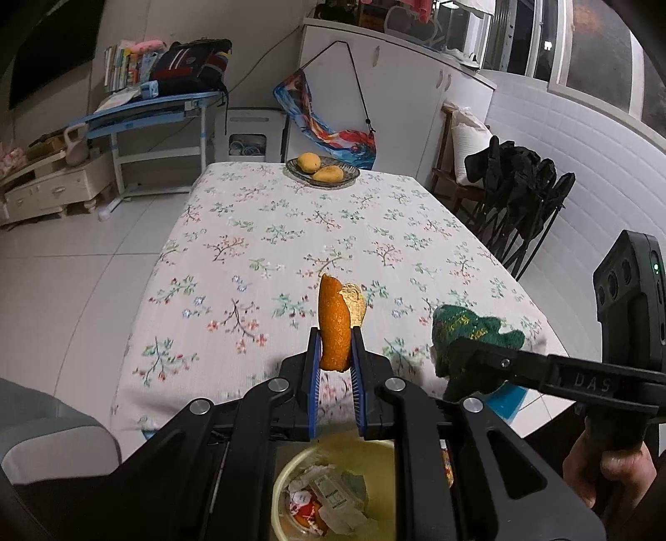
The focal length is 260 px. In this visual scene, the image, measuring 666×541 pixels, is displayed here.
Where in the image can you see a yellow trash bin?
(333, 491)

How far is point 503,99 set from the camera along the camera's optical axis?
104.4cm

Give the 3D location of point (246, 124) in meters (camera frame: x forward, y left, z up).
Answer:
(1.080, 0.422, 0.727)

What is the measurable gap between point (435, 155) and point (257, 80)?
1.147 meters

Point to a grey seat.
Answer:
[50,433]

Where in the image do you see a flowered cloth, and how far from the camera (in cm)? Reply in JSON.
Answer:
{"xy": [325, 233], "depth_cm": 34.3}

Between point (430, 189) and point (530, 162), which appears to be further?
point (430, 189)

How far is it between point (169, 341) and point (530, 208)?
3.830ft

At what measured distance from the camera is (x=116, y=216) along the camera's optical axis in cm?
99.6

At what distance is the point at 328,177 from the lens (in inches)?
17.95

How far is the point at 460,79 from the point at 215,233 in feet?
5.171

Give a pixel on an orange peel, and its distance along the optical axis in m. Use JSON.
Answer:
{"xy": [333, 325], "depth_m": 0.109}

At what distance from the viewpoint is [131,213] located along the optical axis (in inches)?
41.02

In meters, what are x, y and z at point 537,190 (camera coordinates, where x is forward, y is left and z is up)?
(0.741, -0.827, 0.320)

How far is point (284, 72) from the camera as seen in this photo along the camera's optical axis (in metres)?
1.090

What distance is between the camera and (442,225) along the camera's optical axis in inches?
16.89

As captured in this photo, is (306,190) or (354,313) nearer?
(354,313)

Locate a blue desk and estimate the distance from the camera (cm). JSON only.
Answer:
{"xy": [154, 108], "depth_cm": 72.8}

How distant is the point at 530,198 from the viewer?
2.545 ft

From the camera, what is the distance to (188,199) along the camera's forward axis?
13.94 inches

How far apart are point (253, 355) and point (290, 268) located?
11.4 cm

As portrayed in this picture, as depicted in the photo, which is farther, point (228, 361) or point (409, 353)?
point (409, 353)
